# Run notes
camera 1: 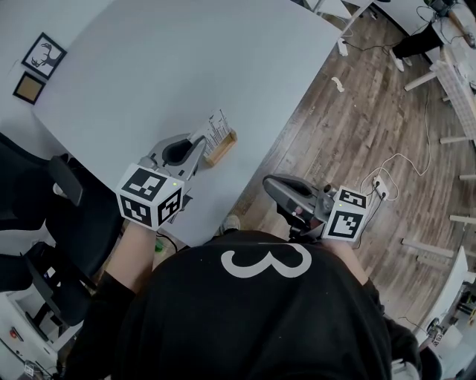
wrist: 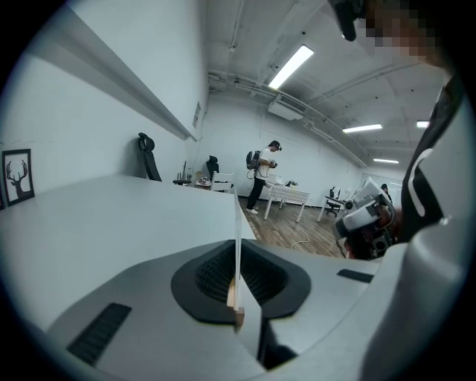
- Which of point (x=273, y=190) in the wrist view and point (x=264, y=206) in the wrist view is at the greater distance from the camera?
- point (x=264, y=206) in the wrist view
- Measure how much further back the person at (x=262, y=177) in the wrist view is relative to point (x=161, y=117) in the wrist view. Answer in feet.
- 4.1 ft
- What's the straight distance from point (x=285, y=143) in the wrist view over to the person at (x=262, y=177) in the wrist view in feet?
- 5.7 ft
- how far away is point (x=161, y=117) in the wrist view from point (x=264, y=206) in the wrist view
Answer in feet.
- 9.4 ft
